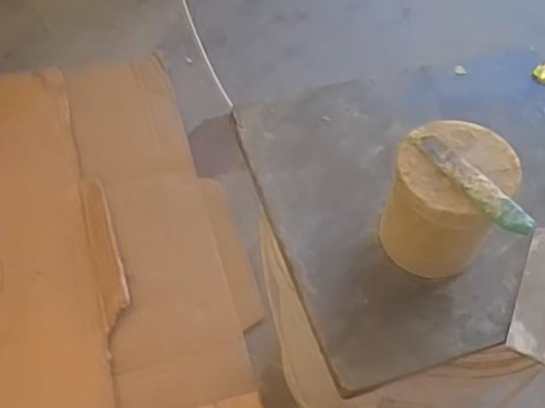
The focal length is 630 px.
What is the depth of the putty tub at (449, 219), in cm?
47.4
